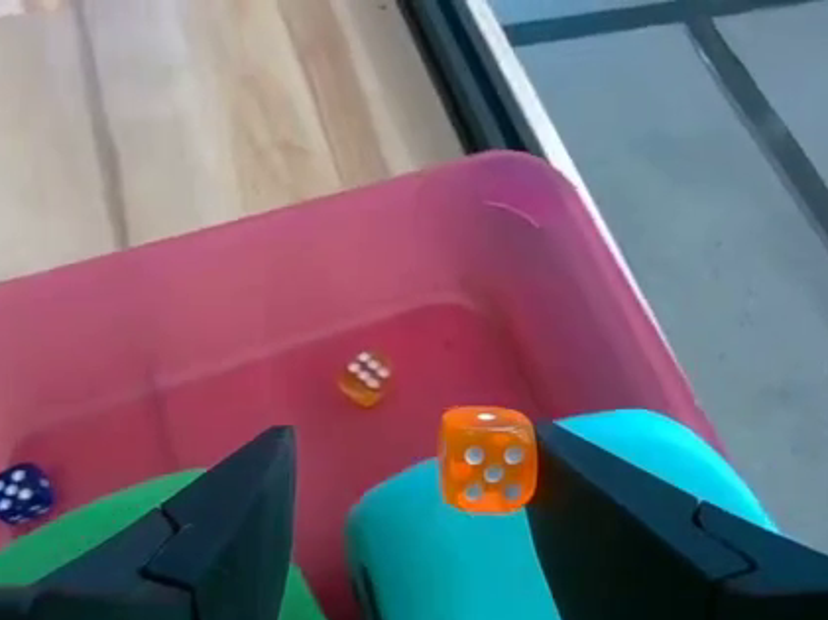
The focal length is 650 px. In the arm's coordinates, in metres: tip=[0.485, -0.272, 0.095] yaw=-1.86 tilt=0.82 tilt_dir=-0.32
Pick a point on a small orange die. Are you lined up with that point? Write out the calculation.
Small orange die: at (488, 459)
Spot straight below the gripper: (421, 463)
Gap right in the picture ≈ 0.008 m
Gap up in the picture ≈ -0.003 m
Picture right, in the arm's axes = (cos(yaw), sin(yaw)) = (cos(-1.86), sin(-1.86)) = (-0.285, -0.958)
Picture up, in the arm's axes = (-sin(yaw), cos(yaw)) = (0.958, -0.285)
Move = gap right × picture right + gap up × picture up = 0.008 × (-0.285, -0.958) + (-0.003) × (0.958, -0.285) = (-0.005, -0.007) m
New position = tip + move = (0.485, -0.272) + (-0.005, -0.007) = (0.480, -0.279) m
Distance to move = √((-0.005)² + (-0.007)²) = 0.009 m
Lined up (within 0.02 m)? 0.009 < 0.02, so yes
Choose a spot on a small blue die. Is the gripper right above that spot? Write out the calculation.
Small blue die: at (20, 491)
Spot straight below the gripper: (421, 463)
Gap right in the picture ≈ -0.106 m
Gap up in the picture ≈ 0.015 m (measured parallel to the ground, though from here the point appears below the landing spot)
Picture right, in the arm's axes = (cos(yaw), sin(yaw)) = (cos(-1.86), sin(-1.86)) = (-0.285, -0.958)
Picture up, in the arm's axes = (-sin(yaw), cos(yaw)) = (0.958, -0.285)
Move = gap right × picture right + gap up × picture up = -0.106 × (-0.285, -0.958) + 0.015 × (0.958, -0.285) = (0.045, 0.097) m
New position = tip + move = (0.485, -0.272) + (0.045, 0.097) = (0.530, -0.175) m
Distance to move = √(0.045² + 0.097²) = 0.107 m
Lined up (within 0.02 m)? 0.107 ≥ 0.02, so no
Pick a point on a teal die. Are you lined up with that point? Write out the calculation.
Teal die: at (463, 589)
Spot straight below the gripper: (421, 463)
Gap right in the picture ≈ 0.009 m
Gap up in the picture ≈ -0.018 m
Picture right, in the arm's axes = (cos(yaw), sin(yaw)) = (cos(-1.86), sin(-1.86)) = (-0.285, -0.958)
Picture up, in the arm's axes = (-sin(yaw), cos(yaw)) = (0.958, -0.285)
Move = gap right × picture right + gap up × picture up = 0.009 × (-0.285, -0.958) + (-0.018) × (0.958, -0.285) = (-0.020, -0.003) m
New position = tip + move = (0.485, -0.272) + (-0.020, -0.003) = (0.465, -0.275) m
Distance to move = √((-0.020)² + (-0.003)²) = 0.02022 m
Lined up (within 0.02 m)? 0.02022 ≥ 0.02, so no
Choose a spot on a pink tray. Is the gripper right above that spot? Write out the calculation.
Pink tray: at (227, 235)
Spot straight below the gripper: (421, 463)
Gap right in the picture ≈ -0.043 m
Gap up in the picture ≈ 0.065 m
Picture right, in the arm's axes = (cos(yaw), sin(yaw)) = (cos(-1.86), sin(-1.86)) = (-0.285, -0.958)
Picture up, in the arm's axes = (-sin(yaw), cos(yaw)) = (0.958, -0.285)
Move = gap right × picture right + gap up × picture up = -0.043 × (-0.285, -0.958) + 0.065 × (0.958, -0.285) = (0.075, 0.023) m
New position = tip + move = (0.485, -0.272) + (0.075, 0.023) = (0.560, -0.249) m
Distance to move = √(0.075² + 0.023²) = 0.078 m
Lined up (within 0.02 m)? 0.078 ≥ 0.02, so no
